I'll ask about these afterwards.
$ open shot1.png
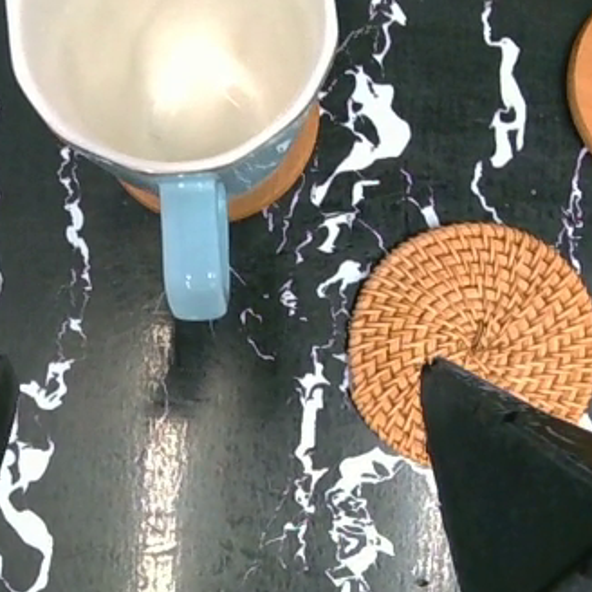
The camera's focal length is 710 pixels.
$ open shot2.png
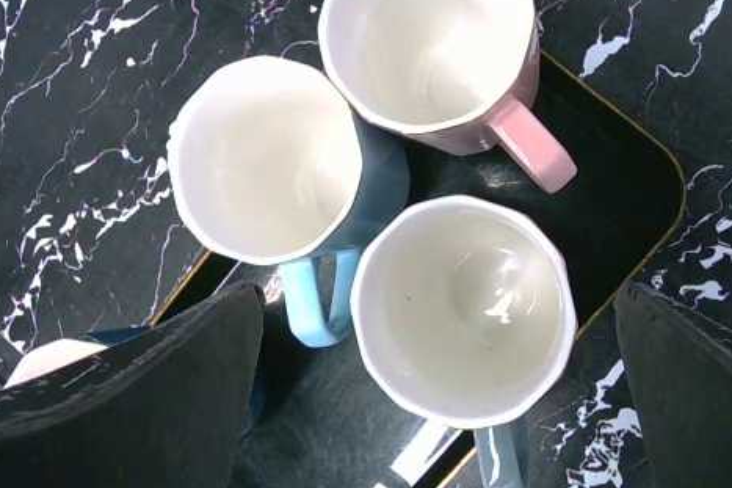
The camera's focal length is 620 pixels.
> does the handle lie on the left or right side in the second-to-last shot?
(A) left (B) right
(A) left
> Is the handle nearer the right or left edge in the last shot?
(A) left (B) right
(B) right
